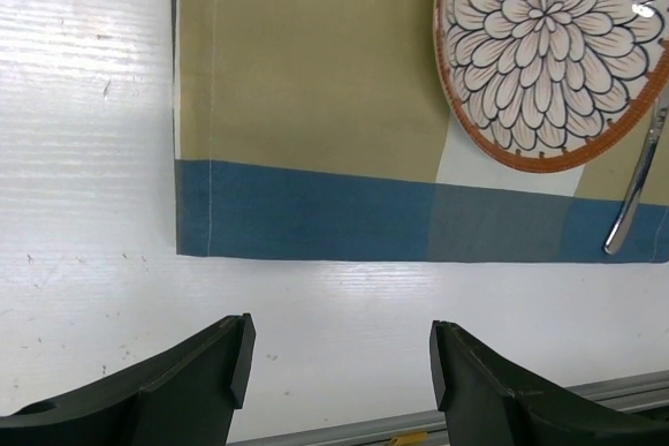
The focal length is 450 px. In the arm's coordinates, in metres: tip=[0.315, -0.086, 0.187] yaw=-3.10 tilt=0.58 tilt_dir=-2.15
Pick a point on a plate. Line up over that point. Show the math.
Plate: pixel (549, 78)
Spot straight below the gripper: (255, 203)
Error right in the picture ≈ 0.217 m
Error up in the picture ≈ 0.077 m
Picture right, in the arm's axes = (cos(yaw), sin(yaw)) = (cos(-3.10), sin(-3.10)) = (-0.999, -0.042)
Picture up, in the arm's axes = (-sin(yaw), cos(yaw)) = (0.042, -0.999)
Move = error right × picture right + error up × picture up = 0.217 × (-0.999, -0.042) + 0.077 × (0.042, -0.999) = (-0.214, -0.086) m
New position = tip + move = (0.315, -0.086) + (-0.214, -0.086) = (0.101, -0.172) m
Distance to move = √((-0.214)² + (-0.086)²) = 0.231 m
Lined up before moving (within 0.02 m)? 0.231 ≥ 0.02, so no
